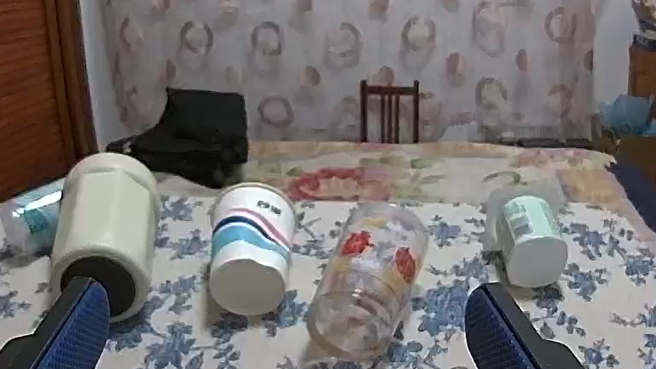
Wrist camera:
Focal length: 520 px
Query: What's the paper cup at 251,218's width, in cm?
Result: 5.4cm
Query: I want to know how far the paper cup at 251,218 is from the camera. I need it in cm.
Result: 36.2cm
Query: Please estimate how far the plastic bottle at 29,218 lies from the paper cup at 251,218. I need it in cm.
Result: 20.9cm
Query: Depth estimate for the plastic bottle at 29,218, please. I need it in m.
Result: 0.417m
